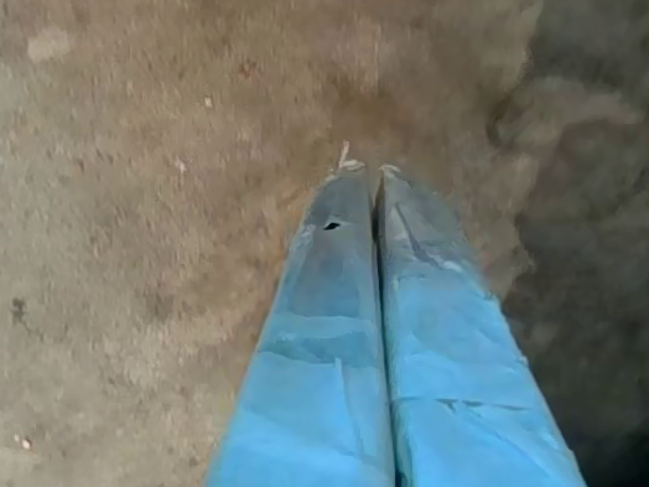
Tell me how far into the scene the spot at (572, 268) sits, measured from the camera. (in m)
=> about 0.510 m
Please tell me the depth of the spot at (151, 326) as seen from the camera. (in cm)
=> about 51.4 cm
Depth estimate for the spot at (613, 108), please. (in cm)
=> about 48.9 cm
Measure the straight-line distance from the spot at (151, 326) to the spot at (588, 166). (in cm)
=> about 29.1 cm
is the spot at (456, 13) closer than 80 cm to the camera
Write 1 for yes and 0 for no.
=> 1
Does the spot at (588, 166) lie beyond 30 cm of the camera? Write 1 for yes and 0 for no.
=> 1
